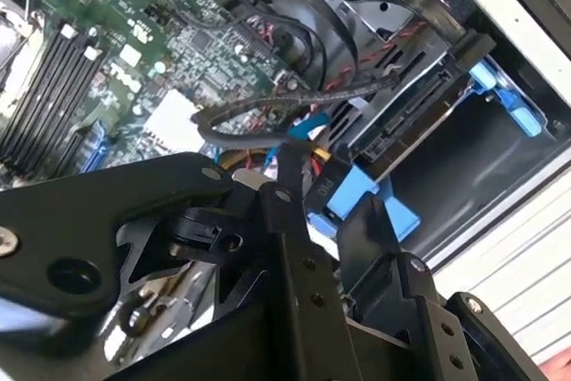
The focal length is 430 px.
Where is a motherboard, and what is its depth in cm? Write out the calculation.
Position in the image: (121, 71)
Endpoints: (12, 64), (285, 64)
Apparent span = 285 - 12 = 273 px
Actual span: about 21.9 cm
Distance = focal length * actual span / apparent span = 430 * 21.9 / 273 = 34.5 cm
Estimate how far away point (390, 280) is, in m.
0.12
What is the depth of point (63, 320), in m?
0.06
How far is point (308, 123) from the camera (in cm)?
25.5
